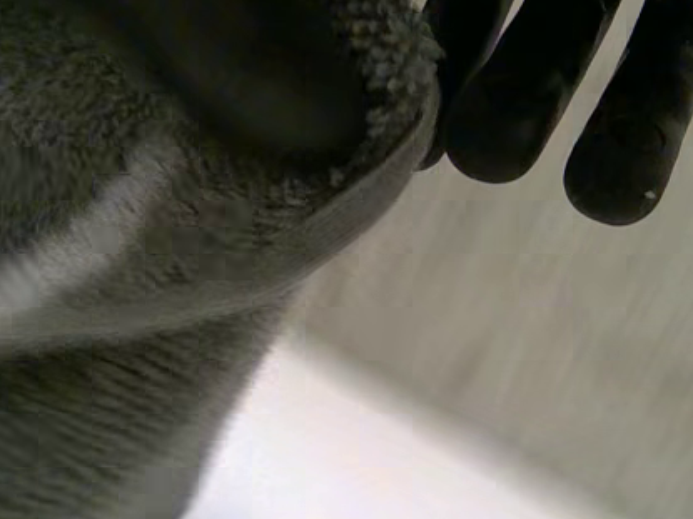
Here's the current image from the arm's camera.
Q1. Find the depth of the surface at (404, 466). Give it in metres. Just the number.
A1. 0.608

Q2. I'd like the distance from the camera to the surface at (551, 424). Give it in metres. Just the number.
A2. 0.659

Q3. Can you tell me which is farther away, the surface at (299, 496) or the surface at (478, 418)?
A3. surface at (478, 418)

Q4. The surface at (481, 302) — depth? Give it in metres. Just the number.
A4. 0.676

